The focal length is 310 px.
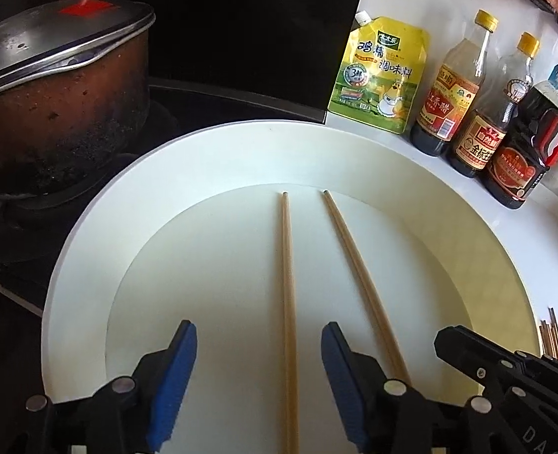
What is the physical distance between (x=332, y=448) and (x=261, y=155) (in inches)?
8.10

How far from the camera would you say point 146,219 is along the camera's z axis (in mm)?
188

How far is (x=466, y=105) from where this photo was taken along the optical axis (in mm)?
353

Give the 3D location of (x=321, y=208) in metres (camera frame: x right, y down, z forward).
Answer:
(0.035, -0.015, 0.250)

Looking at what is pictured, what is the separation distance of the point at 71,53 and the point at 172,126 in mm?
143

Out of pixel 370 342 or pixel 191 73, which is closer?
pixel 370 342

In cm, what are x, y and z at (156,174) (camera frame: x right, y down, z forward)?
(-7.7, -3.4, 18.0)

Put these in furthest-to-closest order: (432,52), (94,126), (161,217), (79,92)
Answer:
(432,52) > (161,217) > (94,126) > (79,92)

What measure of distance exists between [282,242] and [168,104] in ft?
0.923

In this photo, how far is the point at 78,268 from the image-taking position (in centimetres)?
12.5

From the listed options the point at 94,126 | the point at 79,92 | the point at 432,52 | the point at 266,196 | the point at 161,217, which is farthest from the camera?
the point at 432,52

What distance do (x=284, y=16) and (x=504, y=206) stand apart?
432 millimetres

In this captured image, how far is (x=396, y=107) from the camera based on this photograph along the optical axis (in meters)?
0.418

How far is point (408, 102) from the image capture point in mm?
414

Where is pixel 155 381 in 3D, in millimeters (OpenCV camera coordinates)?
(-36, 44, 75)

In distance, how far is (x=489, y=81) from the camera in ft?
1.086

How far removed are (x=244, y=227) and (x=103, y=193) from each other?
0.344 ft

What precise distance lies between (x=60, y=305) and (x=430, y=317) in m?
0.235

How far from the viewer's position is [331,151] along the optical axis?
0.241 metres

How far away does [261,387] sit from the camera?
149mm

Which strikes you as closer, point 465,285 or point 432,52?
point 465,285

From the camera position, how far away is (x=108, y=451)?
4.5cm

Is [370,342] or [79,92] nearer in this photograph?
[79,92]
